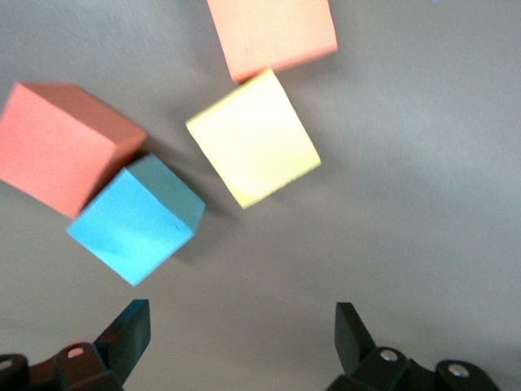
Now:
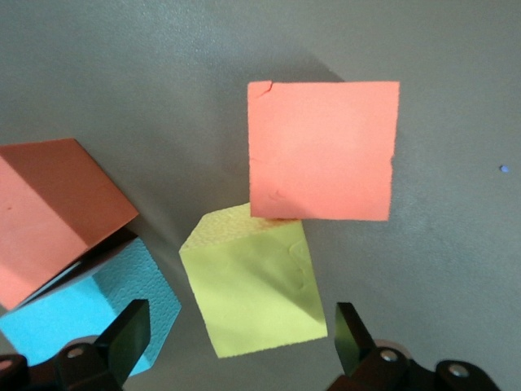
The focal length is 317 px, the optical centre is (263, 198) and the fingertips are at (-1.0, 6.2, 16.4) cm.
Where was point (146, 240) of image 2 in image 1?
[159, 155]
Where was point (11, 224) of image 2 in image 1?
[52, 144]
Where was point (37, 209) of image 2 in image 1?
[69, 126]
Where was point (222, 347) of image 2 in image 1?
[242, 193]
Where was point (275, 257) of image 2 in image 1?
[262, 105]
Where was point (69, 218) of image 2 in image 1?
[95, 129]
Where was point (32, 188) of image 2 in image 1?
[59, 109]
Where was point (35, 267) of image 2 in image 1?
[81, 176]
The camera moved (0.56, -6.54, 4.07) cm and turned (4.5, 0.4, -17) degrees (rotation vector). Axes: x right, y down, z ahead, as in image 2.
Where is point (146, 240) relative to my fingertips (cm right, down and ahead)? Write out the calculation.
Same point in image 1: (159, 155)
Lens distortion: small
With the camera's turn undone = (159, 155) rotated by (-4.5, -0.4, 17) degrees = (171, 151)
Parallax in y = 151 − 240 = -89 px
Pixels from centre = 151 − 198 = -47 px
Depth = (focal length × move down − pixels from centre × move ahead) ÷ parallax = (317 × (-6.54) − (-47) × 4.07) ÷ (-89) = (-2073.18 − (-191.29)) ÷ (-89) = -1881.89 ÷ (-89) = 21.1 cm
Right of the camera = (x − centre x) × depth ÷ focal length = (146 − 263) × 21.1 ÷ 317 = -7.8 cm
Down from the camera = (y − centre y) × depth ÷ focal length = (240 − 198) × 21.1 ÷ 317 = 2.8 cm
Offset = (right, down, depth) − fingertips = (-7.8, 2.8, 21.1) − (-1.0, 6.2, 16.4) = (-6.8, -3.4, 4.7) cm
Between the fingers? no
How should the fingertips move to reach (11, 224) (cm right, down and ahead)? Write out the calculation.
Same point in image 1: (52, 144)
Lens distortion: small
With the camera's turn undone = (52, 144) rotated by (-4.5, -0.4, 17) degrees = (74, 110)
Parallax in y = 110 − 224 = -114 px
Pixels from centre = 110 − 198 = -88 px
Depth = (focal length × move down − pixels from centre × move ahead) ÷ parallax = (317 × (-6.54) − (-88) × 4.07) ÷ (-114) = (-2073.18 − (-358.16)) ÷ (-114) = -1715.02 ÷ (-114) = 15.0 cm
Right of the camera ≈ -12.1 cm
Down from the camera ≈ 1.2 cm
Offset = (right, down, depth) − fingertips = (-12.1, 1.2, 15.0) − (-1.0, 6.2, 16.4) = (-11.1, -5.0, -1.4) cm
Between the fingers? no
